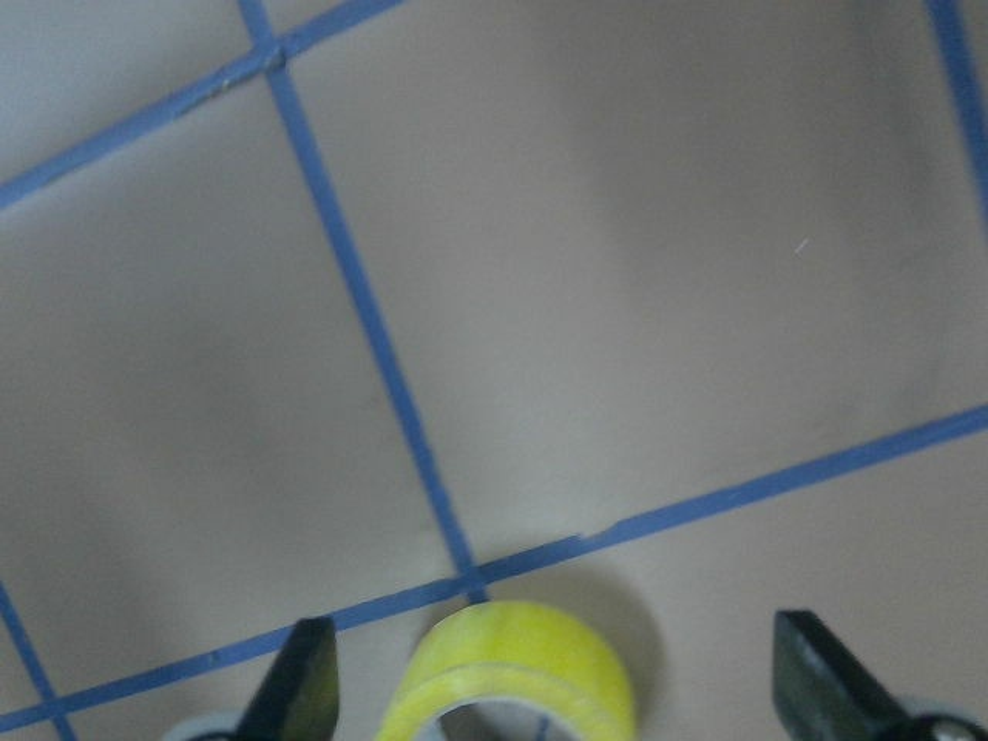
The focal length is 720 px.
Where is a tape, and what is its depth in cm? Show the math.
Pixel: (527, 655)
Endpoints: (406, 671), (625, 671)
Apparent size = 625 - 406 = 219 px
True size ≈ 9.6 cm
Distance from the camera = focal length · true size / apparent size = 720 · 9.6 / 219 = 31.6 cm
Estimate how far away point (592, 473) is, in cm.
31.1
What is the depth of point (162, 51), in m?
0.298
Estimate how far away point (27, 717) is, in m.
0.378
